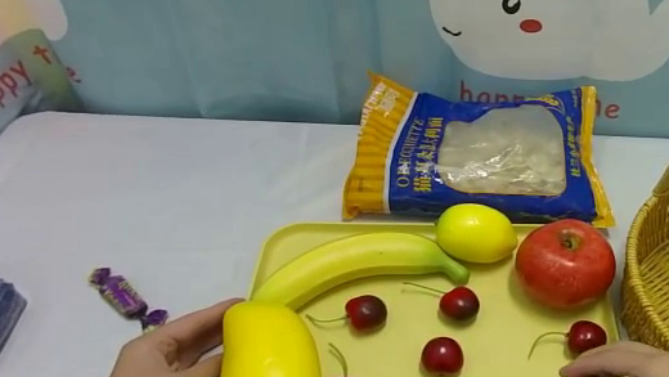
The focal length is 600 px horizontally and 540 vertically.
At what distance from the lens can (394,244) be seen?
51.3cm

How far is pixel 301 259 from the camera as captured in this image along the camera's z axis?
0.516 meters

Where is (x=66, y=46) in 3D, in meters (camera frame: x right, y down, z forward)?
(-0.263, -0.162, 0.706)

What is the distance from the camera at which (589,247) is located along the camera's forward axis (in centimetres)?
45.1

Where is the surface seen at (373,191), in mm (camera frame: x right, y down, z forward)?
(36, 4, 567)

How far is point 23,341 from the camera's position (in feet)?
1.799

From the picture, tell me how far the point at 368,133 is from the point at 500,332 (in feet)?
0.802

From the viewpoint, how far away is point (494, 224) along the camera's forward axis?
1.658 ft

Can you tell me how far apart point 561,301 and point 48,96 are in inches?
24.92

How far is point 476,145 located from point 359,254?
6.59 inches

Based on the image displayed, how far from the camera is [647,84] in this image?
0.585 m

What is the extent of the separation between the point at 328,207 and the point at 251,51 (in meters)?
0.209

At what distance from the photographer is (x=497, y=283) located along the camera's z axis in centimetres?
51.5

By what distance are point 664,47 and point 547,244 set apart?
0.276 m

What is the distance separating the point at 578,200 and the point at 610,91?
168 mm

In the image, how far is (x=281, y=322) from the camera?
46.3 cm

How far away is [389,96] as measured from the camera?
61.8cm

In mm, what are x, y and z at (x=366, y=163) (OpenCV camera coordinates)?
(30, -26, 573)
